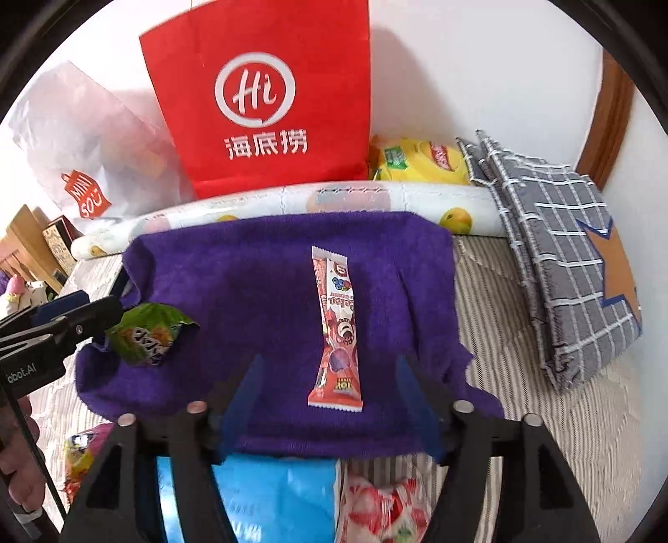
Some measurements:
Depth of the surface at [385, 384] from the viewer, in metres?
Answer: Roughly 0.180 m from the viewpoint.
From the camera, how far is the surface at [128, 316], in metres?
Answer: The camera is 0.160 m from the surface at [128, 316].
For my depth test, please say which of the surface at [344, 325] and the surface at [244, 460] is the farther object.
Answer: The more distant is the surface at [344, 325].
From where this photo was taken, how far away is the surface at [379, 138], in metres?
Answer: It's about 0.316 m away.
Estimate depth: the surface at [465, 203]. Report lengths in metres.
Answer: About 0.242 m from the camera.
